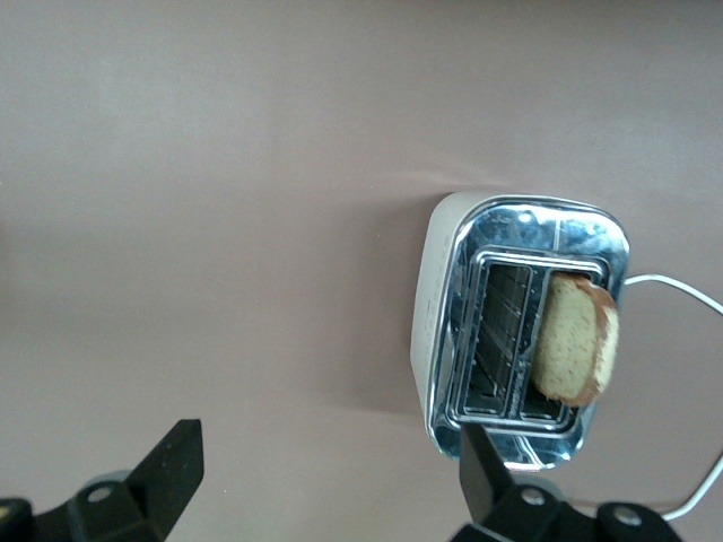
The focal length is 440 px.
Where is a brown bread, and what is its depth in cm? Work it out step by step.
Location: (576, 339)
Edge pixels: (564, 403), (591, 282)
Size in pixels = sqrt((591 - 564)^2 + (403 - 282)^2) = 124 px
True size ≈ 10.3 cm
Depth = focal length * true size / size in pixels = 440 * 10.3 / 124 = 36.5 cm
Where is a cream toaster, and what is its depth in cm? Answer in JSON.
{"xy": [443, 296], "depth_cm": 37.8}
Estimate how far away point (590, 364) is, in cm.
33.5
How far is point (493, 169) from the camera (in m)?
0.525
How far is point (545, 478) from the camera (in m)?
0.611
